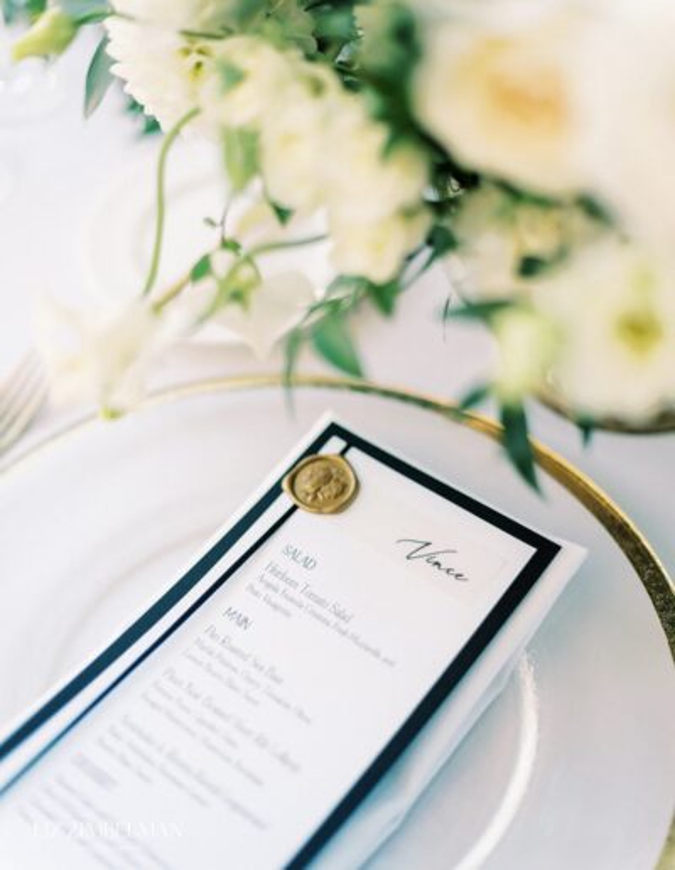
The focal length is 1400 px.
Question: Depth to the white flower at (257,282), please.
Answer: Around 47.2 cm.

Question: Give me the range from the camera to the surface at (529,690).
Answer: Around 60.1 cm.

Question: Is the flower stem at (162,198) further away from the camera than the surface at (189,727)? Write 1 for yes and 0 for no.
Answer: 0

